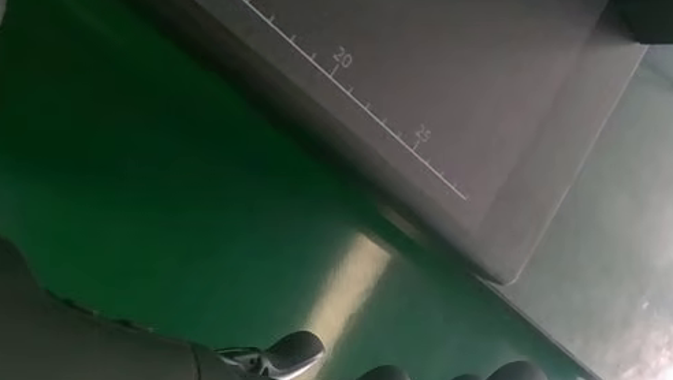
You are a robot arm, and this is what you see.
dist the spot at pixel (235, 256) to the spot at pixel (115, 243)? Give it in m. 0.057
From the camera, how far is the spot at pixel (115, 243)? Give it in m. 0.270
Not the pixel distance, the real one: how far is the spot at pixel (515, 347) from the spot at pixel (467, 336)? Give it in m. 0.053
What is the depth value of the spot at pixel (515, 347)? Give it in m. 0.422
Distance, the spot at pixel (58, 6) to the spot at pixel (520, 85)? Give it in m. 0.194
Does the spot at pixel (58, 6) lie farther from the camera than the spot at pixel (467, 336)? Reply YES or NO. NO.
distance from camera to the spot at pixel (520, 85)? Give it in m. 0.265
